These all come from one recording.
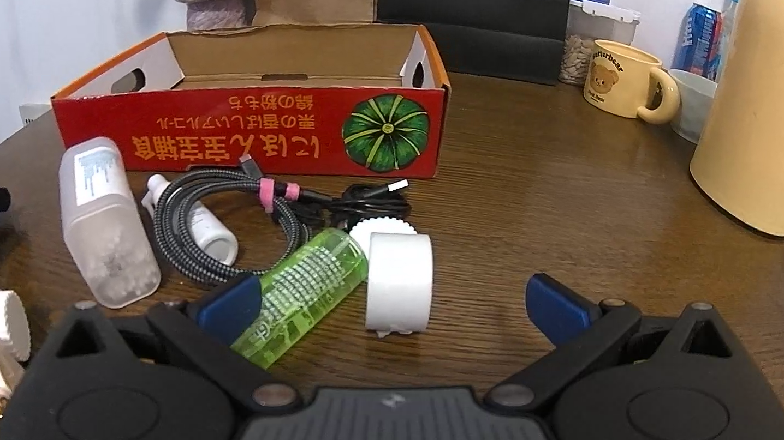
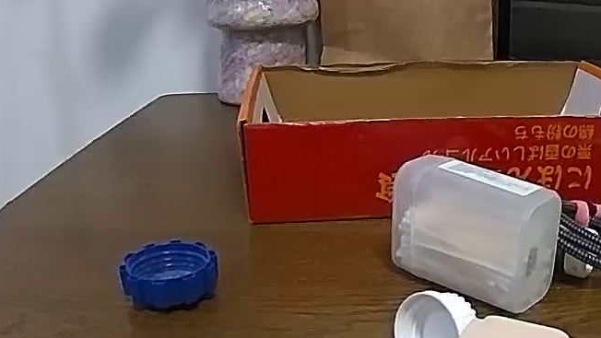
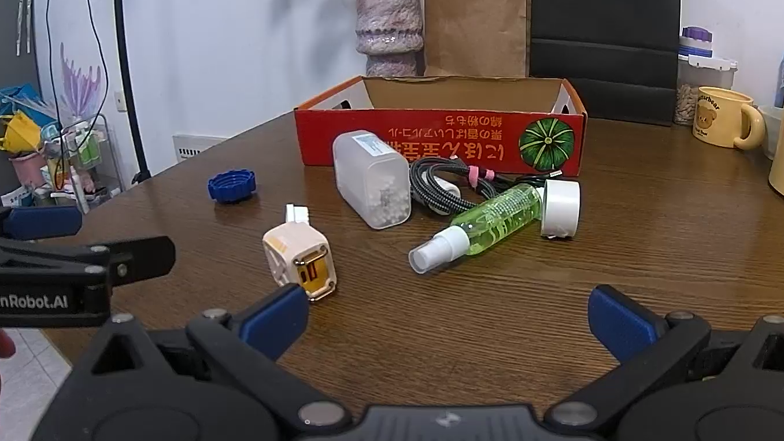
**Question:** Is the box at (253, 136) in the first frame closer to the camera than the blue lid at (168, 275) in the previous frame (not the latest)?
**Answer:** yes

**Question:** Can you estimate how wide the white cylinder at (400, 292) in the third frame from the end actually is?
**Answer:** 2.7cm

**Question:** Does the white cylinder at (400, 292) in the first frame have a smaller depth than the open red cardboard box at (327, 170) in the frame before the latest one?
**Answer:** yes

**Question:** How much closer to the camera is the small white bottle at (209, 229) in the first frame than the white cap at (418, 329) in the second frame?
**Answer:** 10.9cm

